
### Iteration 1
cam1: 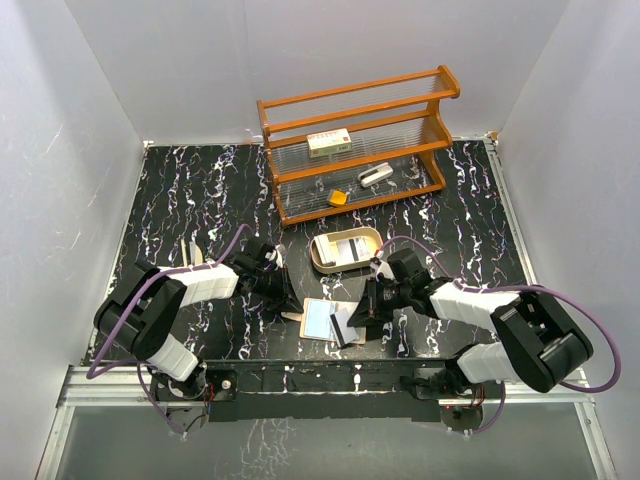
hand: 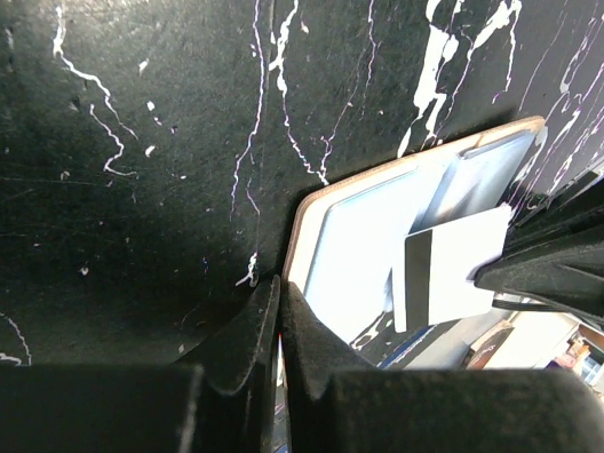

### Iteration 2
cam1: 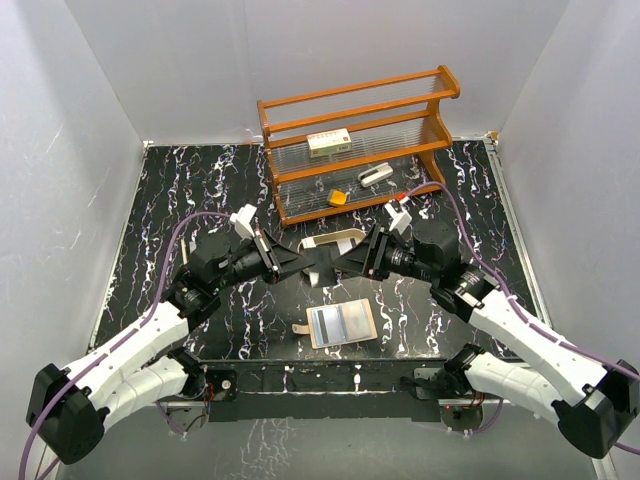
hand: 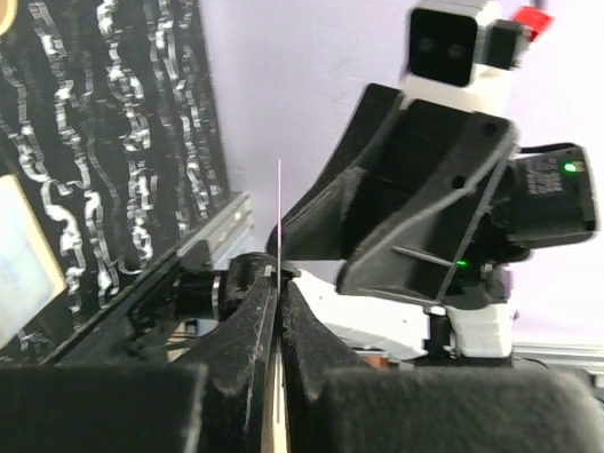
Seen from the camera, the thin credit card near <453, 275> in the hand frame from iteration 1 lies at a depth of 22.2 cm.
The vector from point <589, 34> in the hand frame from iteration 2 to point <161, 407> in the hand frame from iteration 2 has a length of 73.8 cm.
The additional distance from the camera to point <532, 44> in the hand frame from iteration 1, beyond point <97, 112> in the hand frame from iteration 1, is 10.7 cm.
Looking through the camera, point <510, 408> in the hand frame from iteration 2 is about 3.2 cm away.
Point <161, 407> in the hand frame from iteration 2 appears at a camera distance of 3.1 cm.
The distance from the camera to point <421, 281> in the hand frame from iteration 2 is 22.6 cm.
